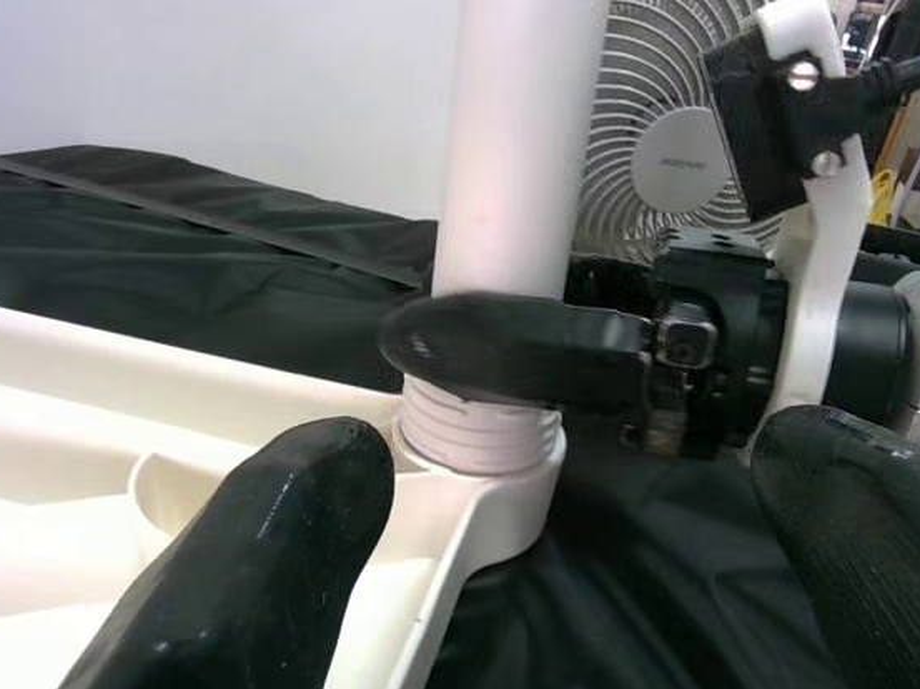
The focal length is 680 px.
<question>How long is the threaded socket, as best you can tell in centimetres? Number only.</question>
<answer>4.7</answer>
